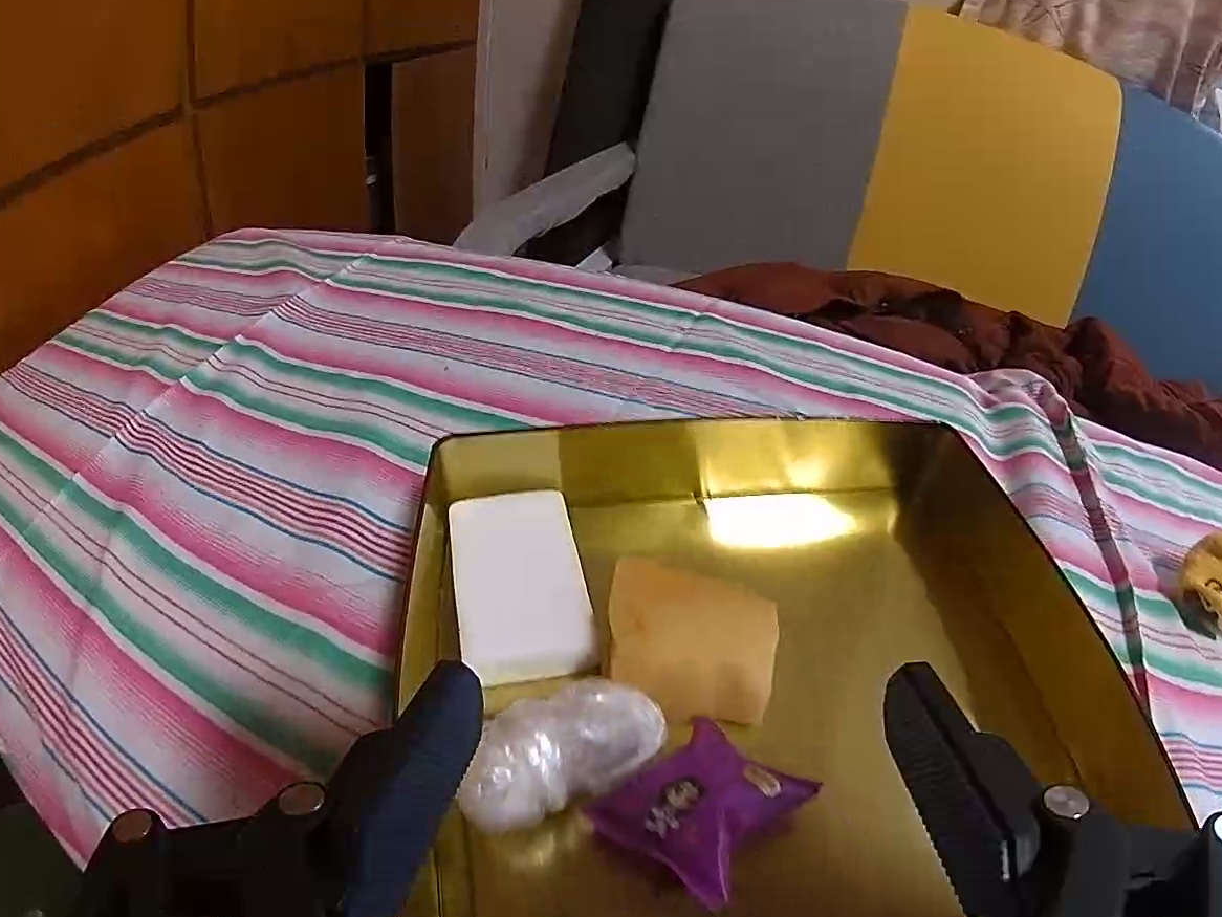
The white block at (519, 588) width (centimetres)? 5.7 centimetres
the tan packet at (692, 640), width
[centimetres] 6.6 centimetres
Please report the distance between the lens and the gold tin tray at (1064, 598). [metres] 0.254 metres
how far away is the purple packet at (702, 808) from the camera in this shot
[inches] 7.4 inches
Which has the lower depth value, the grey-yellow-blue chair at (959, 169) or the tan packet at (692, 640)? The tan packet
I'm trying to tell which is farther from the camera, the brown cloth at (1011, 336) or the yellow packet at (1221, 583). The brown cloth
